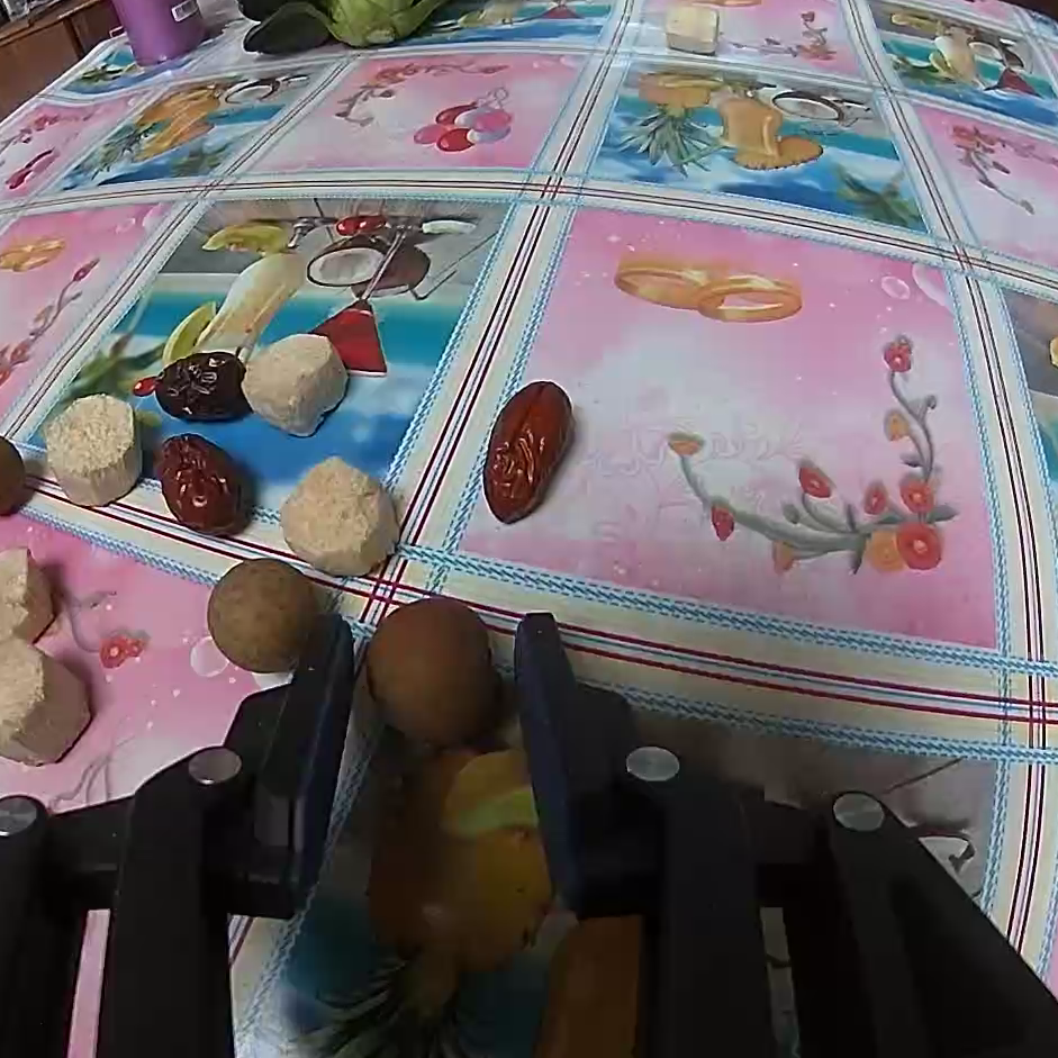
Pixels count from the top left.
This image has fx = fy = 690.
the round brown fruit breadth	2.1 centimetres
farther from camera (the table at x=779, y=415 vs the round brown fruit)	the table
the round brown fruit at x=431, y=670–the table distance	10.2 centimetres
